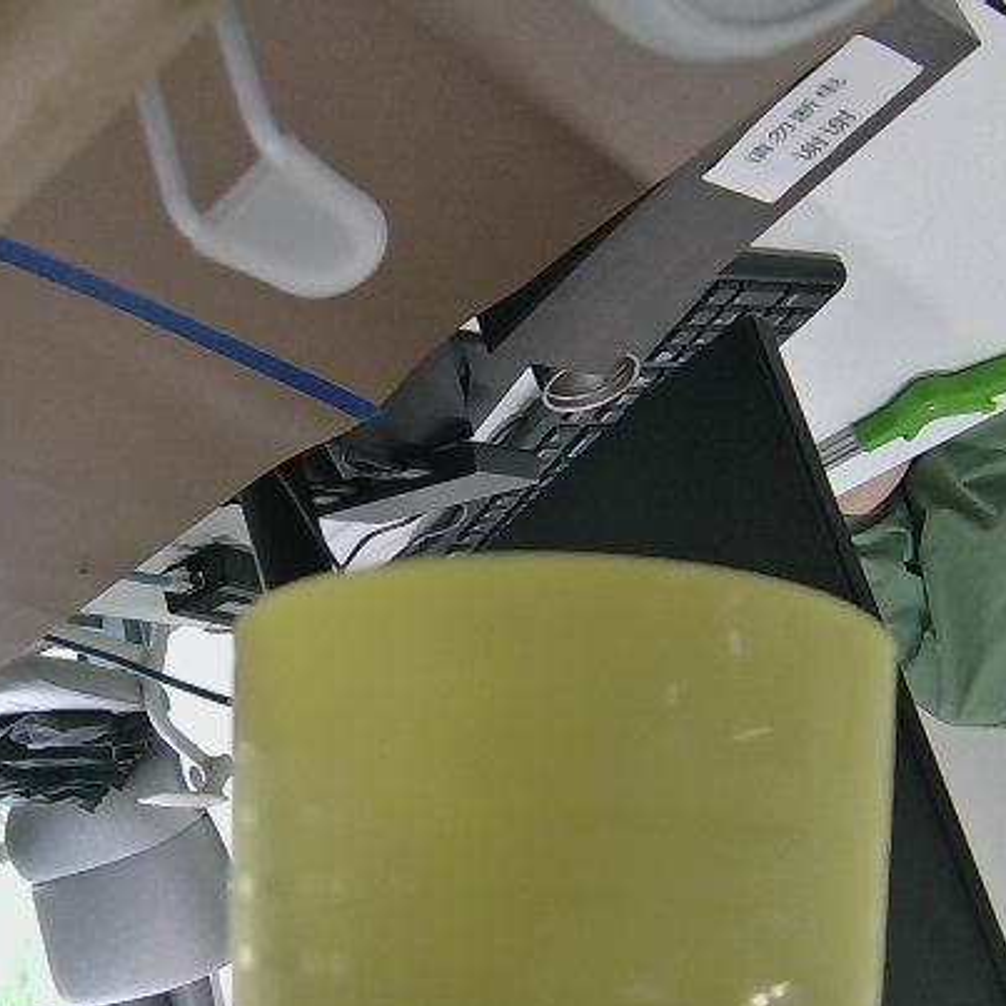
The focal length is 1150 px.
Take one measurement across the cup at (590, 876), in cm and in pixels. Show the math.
True size ≈ 7.0 cm
Endpoints: (235, 876), (884, 876)
Size in the image = 884 − 235 = 649 px
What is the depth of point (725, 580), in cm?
11.2
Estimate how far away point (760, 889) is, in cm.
11.1
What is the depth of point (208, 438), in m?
0.50
